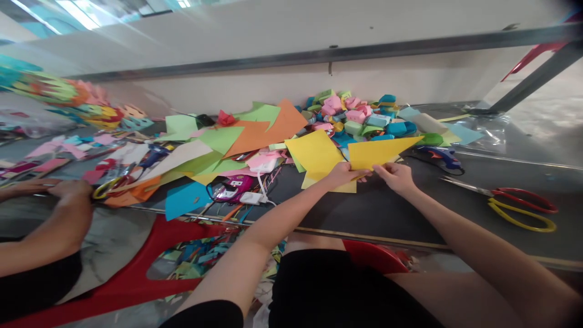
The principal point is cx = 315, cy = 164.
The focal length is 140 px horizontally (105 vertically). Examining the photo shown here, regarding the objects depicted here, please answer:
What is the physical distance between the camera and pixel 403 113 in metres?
0.60

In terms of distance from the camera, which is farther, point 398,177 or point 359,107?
point 359,107

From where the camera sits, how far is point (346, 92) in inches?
22.44

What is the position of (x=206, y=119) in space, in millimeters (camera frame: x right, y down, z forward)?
(-524, -285, 697)

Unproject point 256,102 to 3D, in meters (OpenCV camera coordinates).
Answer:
(-0.265, -0.367, 0.653)

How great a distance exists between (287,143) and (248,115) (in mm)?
372

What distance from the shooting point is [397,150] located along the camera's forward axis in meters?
0.31

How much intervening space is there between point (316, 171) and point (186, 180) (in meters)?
0.44

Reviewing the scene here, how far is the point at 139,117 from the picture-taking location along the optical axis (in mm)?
759

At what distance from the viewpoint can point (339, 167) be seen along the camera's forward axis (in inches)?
14.64

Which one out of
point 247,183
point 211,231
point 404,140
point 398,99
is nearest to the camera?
point 404,140

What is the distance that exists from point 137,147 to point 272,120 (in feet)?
2.10

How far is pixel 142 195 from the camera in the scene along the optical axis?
1.499 ft

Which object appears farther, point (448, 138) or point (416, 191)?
point (448, 138)

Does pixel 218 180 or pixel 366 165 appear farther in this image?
pixel 218 180

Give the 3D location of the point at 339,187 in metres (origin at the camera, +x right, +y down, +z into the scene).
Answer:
(0.059, 0.078, 0.361)

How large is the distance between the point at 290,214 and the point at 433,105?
78.7 cm

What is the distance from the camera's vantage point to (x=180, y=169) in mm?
502

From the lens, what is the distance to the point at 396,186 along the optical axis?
0.32 m

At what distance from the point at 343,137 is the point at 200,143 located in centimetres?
57.0

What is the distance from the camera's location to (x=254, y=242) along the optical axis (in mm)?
257

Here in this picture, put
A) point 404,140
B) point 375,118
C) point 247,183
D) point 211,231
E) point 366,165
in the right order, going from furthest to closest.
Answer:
point 211,231, point 375,118, point 247,183, point 366,165, point 404,140

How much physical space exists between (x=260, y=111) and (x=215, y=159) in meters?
0.34
